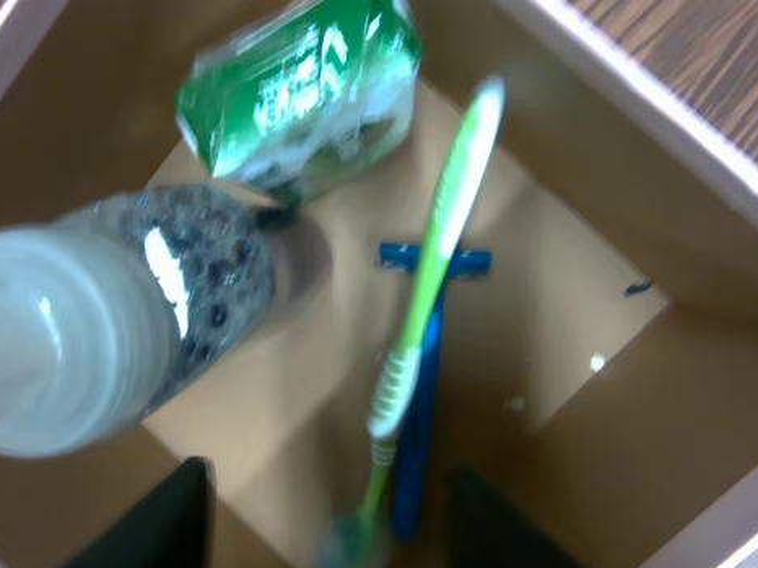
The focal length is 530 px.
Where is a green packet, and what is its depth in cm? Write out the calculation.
Location: (295, 98)
Edges: (200, 156), (417, 38)
Size in pixels = √((417 − 200)² + (156 − 38)²) = 247 px
Real size ≈ 5.4 cm
Depth = focal length × real size ÷ size in pixels = 530 × 5.4 ÷ 247 = 11.6 cm
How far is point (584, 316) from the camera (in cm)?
19.6
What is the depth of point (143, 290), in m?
0.096
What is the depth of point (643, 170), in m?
0.119
